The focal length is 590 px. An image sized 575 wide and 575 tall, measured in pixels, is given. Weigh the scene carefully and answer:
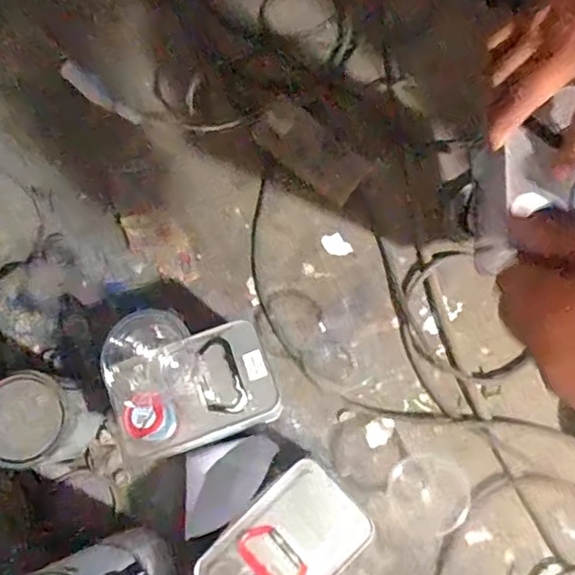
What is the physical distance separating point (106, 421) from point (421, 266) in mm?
492

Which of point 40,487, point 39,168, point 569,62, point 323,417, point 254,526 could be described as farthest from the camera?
point 39,168

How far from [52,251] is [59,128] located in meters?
0.199

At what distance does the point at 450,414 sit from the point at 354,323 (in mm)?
181

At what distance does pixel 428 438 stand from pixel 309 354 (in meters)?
0.195

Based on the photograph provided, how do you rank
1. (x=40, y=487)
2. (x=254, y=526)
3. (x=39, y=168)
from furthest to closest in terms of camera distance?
(x=39, y=168)
(x=40, y=487)
(x=254, y=526)

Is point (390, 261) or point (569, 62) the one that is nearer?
point (569, 62)

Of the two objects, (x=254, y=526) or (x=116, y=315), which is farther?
(x=116, y=315)

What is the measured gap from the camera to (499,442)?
781 millimetres

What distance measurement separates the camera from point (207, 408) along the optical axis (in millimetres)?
653

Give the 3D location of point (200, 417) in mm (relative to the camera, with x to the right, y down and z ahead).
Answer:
(-97, 146, 657)

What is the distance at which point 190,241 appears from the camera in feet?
2.847

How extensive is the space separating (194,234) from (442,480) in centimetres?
48.8

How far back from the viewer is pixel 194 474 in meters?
0.738

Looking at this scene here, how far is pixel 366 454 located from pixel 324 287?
0.787 feet

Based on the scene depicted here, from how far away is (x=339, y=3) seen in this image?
0.932 metres

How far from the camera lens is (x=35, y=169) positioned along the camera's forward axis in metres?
0.920

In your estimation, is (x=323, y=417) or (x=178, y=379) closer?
(x=178, y=379)

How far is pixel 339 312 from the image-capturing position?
2.768ft

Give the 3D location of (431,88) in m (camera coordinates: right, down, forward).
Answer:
(0.229, -0.317, 0.933)

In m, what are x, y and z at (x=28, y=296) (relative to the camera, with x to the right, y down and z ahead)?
(-0.367, 0.012, 0.830)

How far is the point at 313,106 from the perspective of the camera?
0.901 m

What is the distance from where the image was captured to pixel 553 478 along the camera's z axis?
2.556ft
